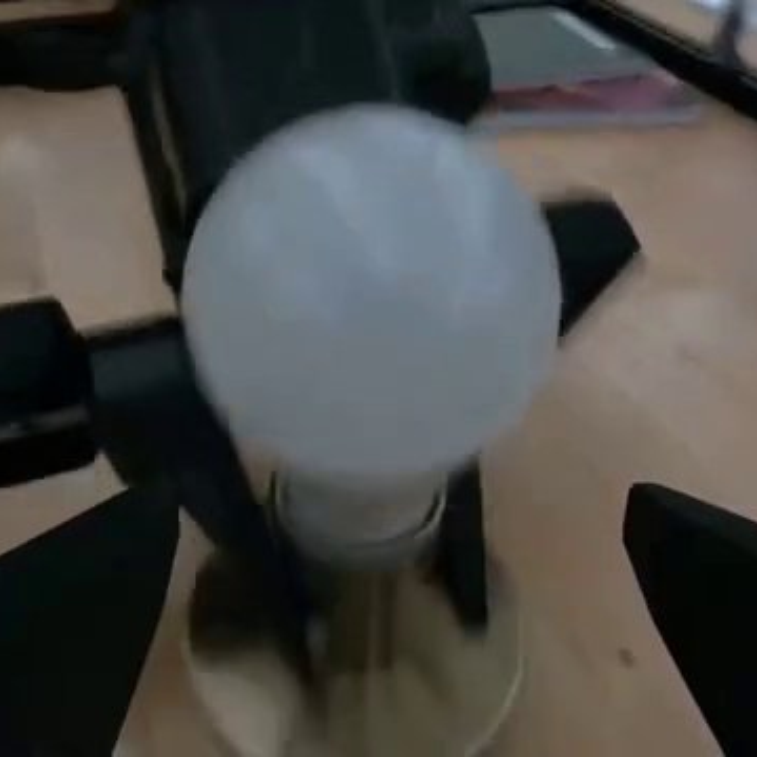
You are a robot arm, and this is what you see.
Reaching the disc at (411, 692) means the fingers travel 0.3 inches to the right, 3.2 inches down and 1.6 inches forward.
The gripper is lined up with the bulb at (369, 301) once it moves 0.3 inches to the left and 1.4 inches up.
